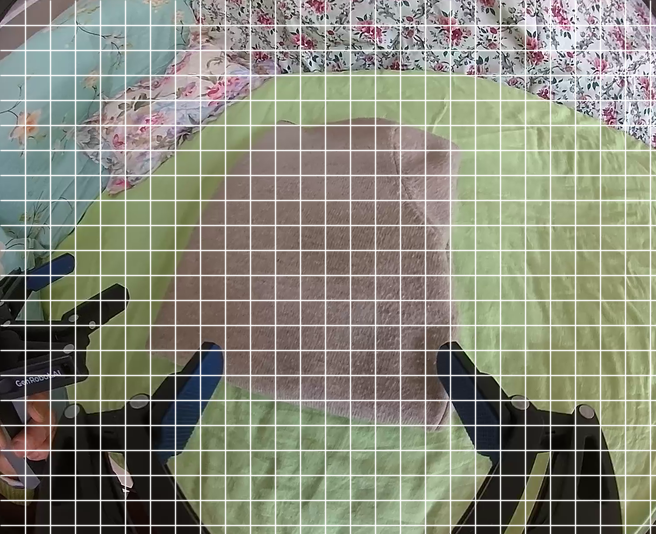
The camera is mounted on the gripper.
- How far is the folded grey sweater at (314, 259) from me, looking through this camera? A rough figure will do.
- The camera is 18 cm from the folded grey sweater at (314, 259).
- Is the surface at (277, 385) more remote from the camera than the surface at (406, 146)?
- no
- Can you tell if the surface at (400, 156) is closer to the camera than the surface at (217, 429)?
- no
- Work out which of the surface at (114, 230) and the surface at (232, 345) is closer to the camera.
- The surface at (232, 345), it seems.
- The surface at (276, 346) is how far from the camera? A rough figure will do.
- Close to 17 cm.
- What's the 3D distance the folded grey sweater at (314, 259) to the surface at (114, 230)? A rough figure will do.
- ~41 cm
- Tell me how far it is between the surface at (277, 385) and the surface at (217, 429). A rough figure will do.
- Best guess: 8 cm.
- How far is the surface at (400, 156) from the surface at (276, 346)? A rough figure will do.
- They're about 19 cm apart.
